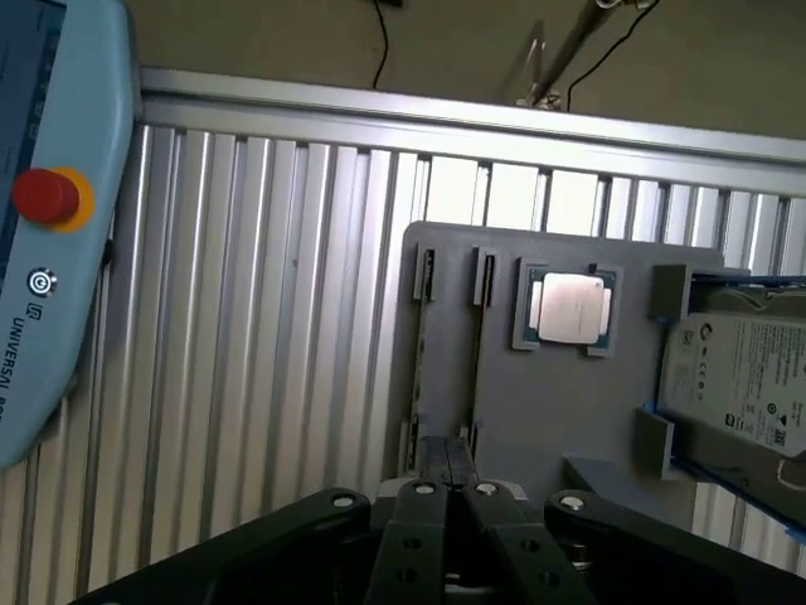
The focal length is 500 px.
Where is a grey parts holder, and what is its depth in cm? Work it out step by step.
Pixel: (538, 409)
Edges: (395, 350), (655, 382)
Span in the image = √((655 − 395)² + (382 − 350)²) = 262 px
True span ≈ 17.1 cm
Depth = focal length × true span ÷ span in the image = 500 × 17.1 ÷ 262 = 32.6 cm
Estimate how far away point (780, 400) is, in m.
0.219
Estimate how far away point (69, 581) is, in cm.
33.2
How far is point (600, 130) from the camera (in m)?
0.322
